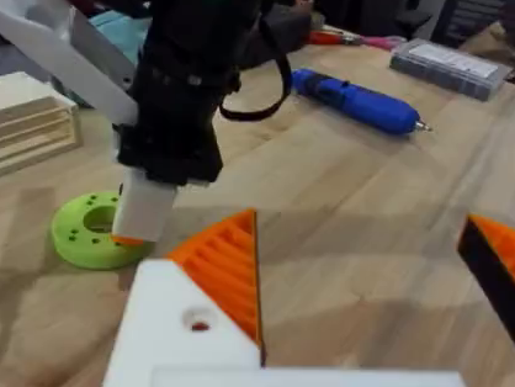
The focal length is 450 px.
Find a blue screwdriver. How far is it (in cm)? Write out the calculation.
Position in the image: (380, 110)
Endpoints: (353, 119), (365, 89)
Apparent size = sqrt((365 - 353)^2 + (119 - 89)^2) = 32 px
Real size ≈ 4.4 cm
Depth = focal length * real size / apparent size = 450 * 4.4 / 32 = 61.9 cm
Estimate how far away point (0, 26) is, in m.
0.228
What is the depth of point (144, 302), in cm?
13.4
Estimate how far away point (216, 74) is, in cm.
27.1
